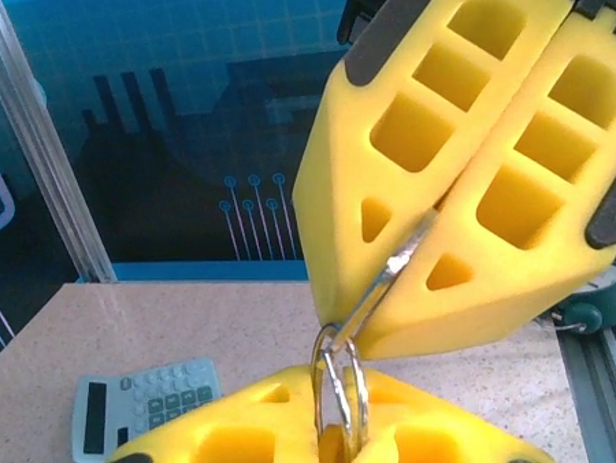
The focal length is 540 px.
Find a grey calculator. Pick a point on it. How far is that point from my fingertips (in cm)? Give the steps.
Where the fingertips would meet: at (326, 400), depth ≈ 9.3 cm
Grey calculator: at (117, 410), depth ≈ 55.1 cm
Forward = object depth − fingertip depth = 55.1 − 9.3 = 45.8 cm
Right of the fingertips ≈ -21.1 cm
Down from the fingertips ≈ 17.9 cm
Distance = √(forward² + right² + down²) = √(45.8² + (-21.1)² + 17.9²) = 53.5 cm
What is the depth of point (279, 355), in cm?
62.1
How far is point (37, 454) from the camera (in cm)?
55.0
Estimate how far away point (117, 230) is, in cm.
85.2
